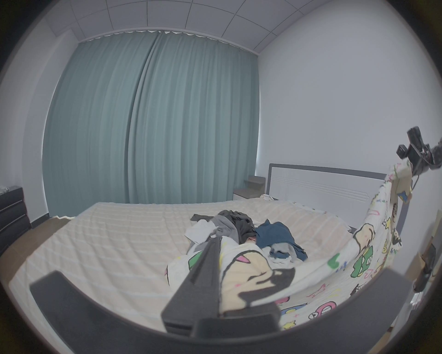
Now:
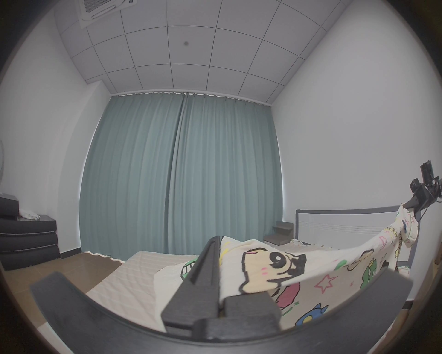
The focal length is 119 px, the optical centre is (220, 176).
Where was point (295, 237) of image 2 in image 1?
[266, 192]
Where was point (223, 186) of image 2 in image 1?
[191, 130]
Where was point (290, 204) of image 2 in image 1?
[265, 158]
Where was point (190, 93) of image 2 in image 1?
[166, 31]
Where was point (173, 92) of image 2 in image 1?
[146, 30]
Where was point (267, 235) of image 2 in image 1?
[237, 188]
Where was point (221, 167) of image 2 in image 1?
[190, 110]
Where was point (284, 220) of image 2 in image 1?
[256, 174]
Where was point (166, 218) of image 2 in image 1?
[127, 166]
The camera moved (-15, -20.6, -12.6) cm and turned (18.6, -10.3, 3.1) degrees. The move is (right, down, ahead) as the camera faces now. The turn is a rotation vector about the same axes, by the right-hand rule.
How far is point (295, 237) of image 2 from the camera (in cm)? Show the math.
Same point in image 1: (266, 192)
Lens distortion: too large to triangulate
Estimated depth ~ 138.7 cm
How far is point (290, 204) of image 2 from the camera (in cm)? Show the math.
Same point in image 1: (265, 158)
Lens distortion: too large to triangulate
Estimated depth ~ 163.5 cm
